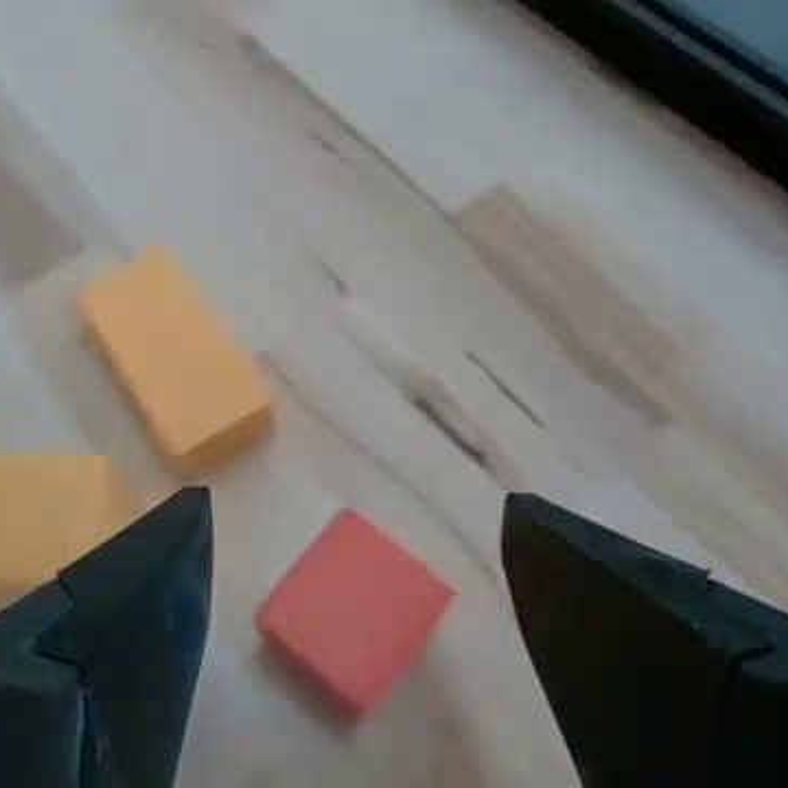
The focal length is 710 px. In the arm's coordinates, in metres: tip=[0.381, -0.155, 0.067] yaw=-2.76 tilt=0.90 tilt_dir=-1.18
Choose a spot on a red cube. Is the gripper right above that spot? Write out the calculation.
Red cube: at (357, 600)
Spot straight below the gripper: (350, 611)
Offset right in the image ≈ 0.002 m
Offset up in the image ≈ 0.002 m
Image right, in the arm's axes = (cos(yaw), sin(yaw)) = (cos(-2.76), sin(-2.76)) = (-0.928, -0.372)
Image up, in the arm's axes = (-sin(yaw), cos(yaw)) = (0.372, -0.928)
Move = offset right × image right + offset up × image up = 0.002 × (-0.928, -0.372) + 0.002 × (0.372, -0.928) = (-0.001, -0.003) m
Goal = tip + move = (0.381, -0.155) + (-0.001, -0.003) = (0.380, -0.158) m
Length of the move = √((-0.001)² + (-0.003)²) = 0.003 m
Lined up (within 0.02 m)? 0.003 < 0.02, so yes
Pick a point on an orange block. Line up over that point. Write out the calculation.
Orange block: at (182, 364)
Spot straight below the gripper: (350, 611)
Offset right in the image ≈ -0.042 m
Offset up in the image ≈ 0.063 m
Image right, in the arm's axes = (cos(yaw), sin(yaw)) = (cos(-2.76), sin(-2.76)) = (-0.928, -0.372)
Image up, in the arm's axes = (-sin(yaw), cos(yaw)) = (0.372, -0.928)
Move = offset right × image right + offset up × image up = -0.042 × (-0.928, -0.372) + 0.063 × (0.372, -0.928) = (0.062, -0.043) m
Goal = tip + move = (0.381, -0.155) + (0.062, -0.043) = (0.443, -0.198) m
Length of the move = √(0.062² + (-0.043)²) = 0.075 m
Lined up before the move (within 0.02 m)? 0.075 ≥ 0.02, so no
